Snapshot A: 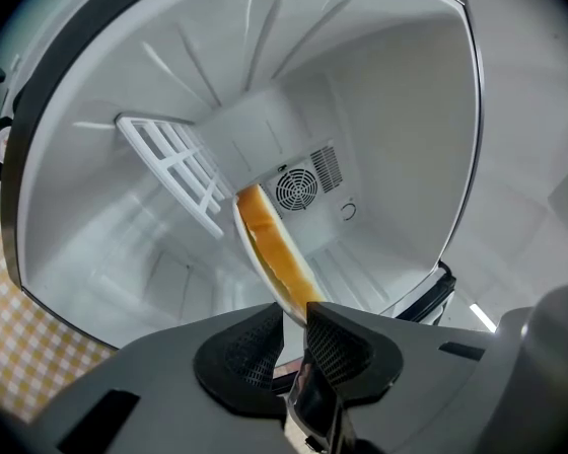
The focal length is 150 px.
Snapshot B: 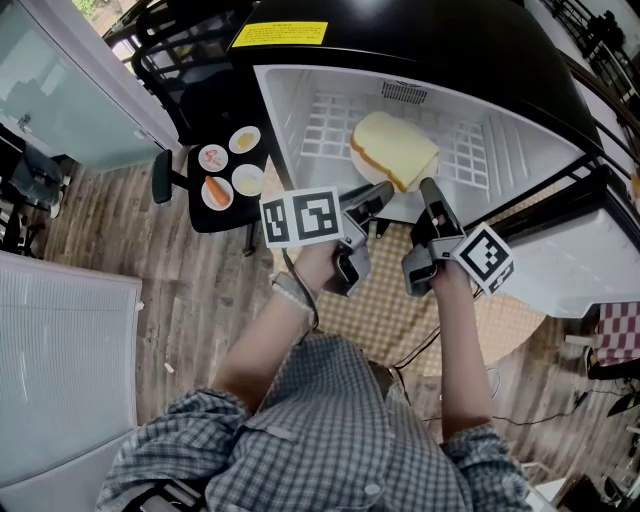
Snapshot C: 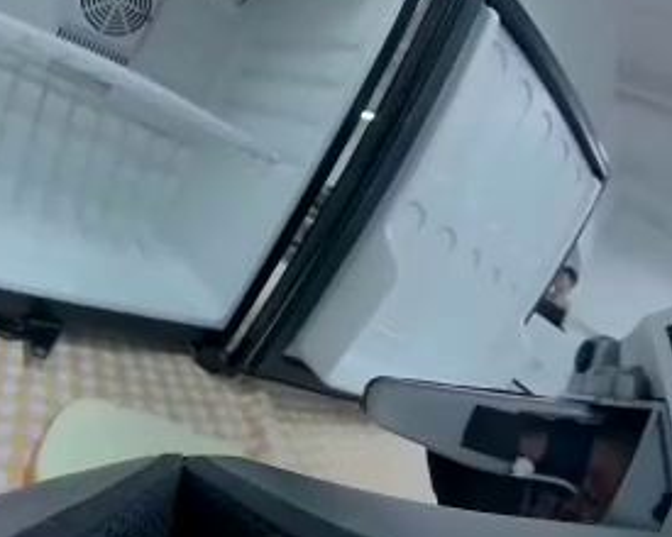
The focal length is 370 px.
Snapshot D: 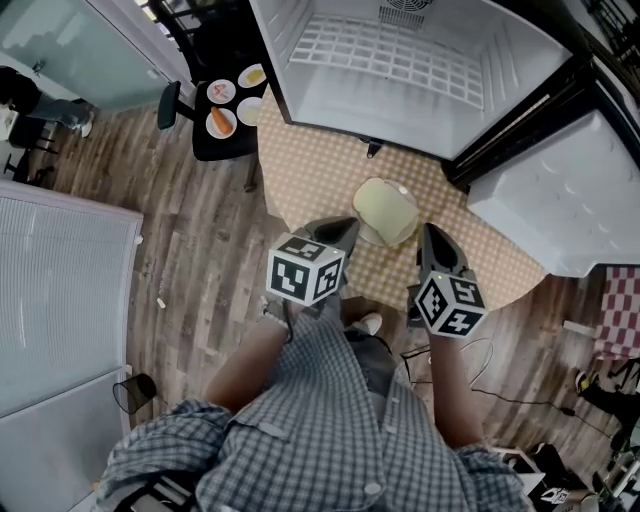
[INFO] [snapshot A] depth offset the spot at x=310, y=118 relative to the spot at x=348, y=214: -5.3 inches
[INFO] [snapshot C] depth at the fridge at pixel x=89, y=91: 12.9 inches
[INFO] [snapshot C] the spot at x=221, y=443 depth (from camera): 11.1 inches
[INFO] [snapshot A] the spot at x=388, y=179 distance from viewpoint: 8.4 inches
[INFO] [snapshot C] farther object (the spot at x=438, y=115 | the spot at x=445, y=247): The spot at x=445, y=247
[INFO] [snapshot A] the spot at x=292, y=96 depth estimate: 7.5 inches
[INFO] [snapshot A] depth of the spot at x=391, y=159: 7.3 inches
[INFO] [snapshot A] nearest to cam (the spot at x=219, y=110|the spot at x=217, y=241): The spot at x=219, y=110
